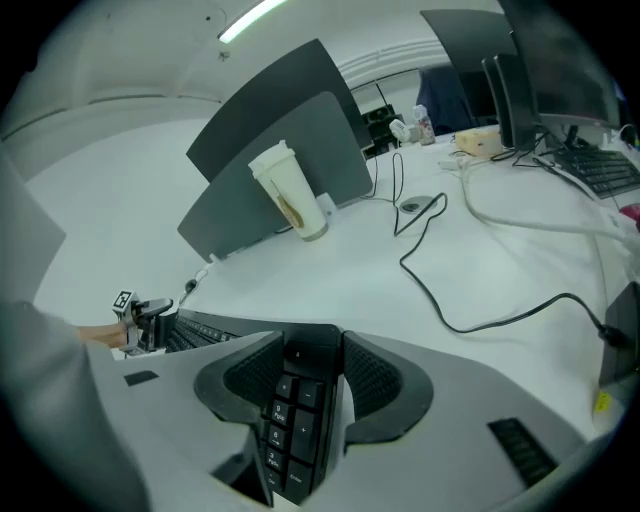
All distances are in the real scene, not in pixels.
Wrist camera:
How far is it from the spot at x=452, y=265 over to the spot at x=338, y=264? The straight-line distance between the spot at x=452, y=265 and the spot at x=338, y=264 is 14.9 centimeters.
How far off is the spot at x=394, y=313 from the spot at x=442, y=217? The distance of the spot at x=442, y=217 from the spot at x=394, y=313 is about 16.5 centimeters.
Is the spot at x=442, y=217 more remote from the camera than the spot at x=452, y=265? Return a boolean. True
Need to know how much deeper the spot at x=206, y=206 is than the spot at x=350, y=256. The depth of the spot at x=206, y=206 exceeds that of the spot at x=350, y=256 by 21.6 centimeters.
How far into the scene is the spot at x=290, y=256, counting from the camera? From the viewpoint of this photo, the spot at x=290, y=256 is 32.6 centimeters away.
